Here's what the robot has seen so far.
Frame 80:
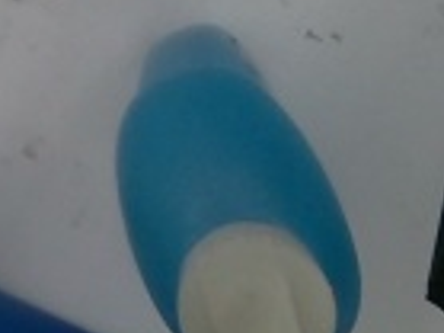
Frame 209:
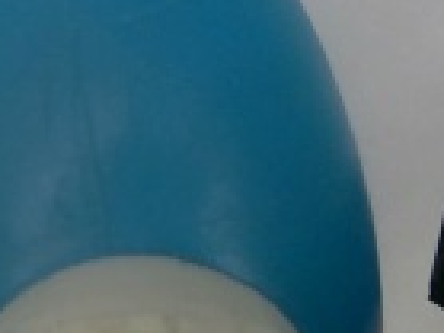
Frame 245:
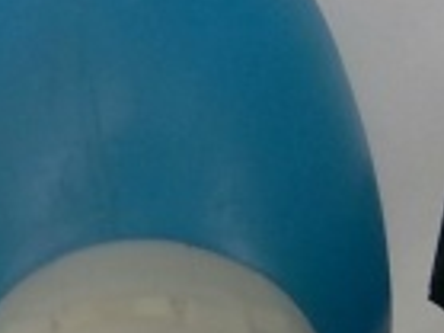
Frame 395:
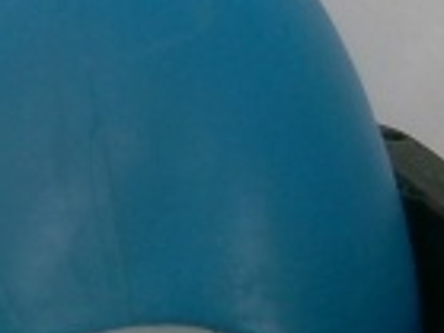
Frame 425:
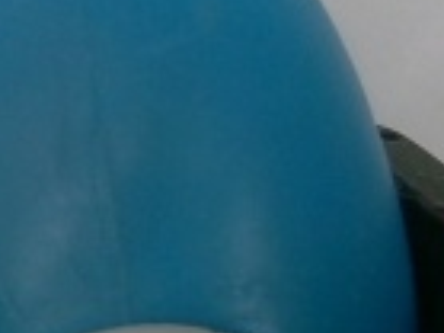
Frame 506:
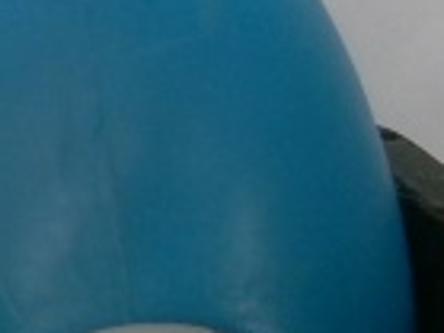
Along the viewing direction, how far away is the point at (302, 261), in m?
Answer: 0.075
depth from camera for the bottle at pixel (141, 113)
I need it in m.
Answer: 0.075
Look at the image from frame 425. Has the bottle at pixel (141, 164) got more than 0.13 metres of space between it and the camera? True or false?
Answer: False.
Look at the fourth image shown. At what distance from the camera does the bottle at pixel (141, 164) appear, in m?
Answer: 0.076
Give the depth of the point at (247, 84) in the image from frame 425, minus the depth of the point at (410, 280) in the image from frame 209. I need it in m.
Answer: -0.191
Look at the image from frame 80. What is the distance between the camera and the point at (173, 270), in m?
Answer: 0.165
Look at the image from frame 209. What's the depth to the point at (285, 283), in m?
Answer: 0.077
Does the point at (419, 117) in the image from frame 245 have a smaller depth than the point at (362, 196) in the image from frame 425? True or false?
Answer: False.
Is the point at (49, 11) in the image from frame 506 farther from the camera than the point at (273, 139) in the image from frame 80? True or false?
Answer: False.
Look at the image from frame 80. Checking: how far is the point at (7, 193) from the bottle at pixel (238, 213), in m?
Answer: 0.202
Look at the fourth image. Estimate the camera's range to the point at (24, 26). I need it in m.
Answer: 0.083
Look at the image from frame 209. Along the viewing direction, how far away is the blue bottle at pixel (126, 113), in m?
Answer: 0.078
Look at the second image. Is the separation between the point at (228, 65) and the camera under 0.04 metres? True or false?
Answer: False.
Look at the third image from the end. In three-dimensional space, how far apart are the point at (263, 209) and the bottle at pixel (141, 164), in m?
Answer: 0.014
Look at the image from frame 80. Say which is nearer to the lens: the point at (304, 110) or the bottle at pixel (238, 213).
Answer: bottle at pixel (238, 213)
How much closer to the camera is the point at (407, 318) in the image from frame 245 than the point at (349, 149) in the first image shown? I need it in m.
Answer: 0.066
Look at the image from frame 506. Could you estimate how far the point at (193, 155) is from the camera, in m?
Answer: 0.074
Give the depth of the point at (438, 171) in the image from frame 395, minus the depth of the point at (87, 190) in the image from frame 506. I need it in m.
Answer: 0.032
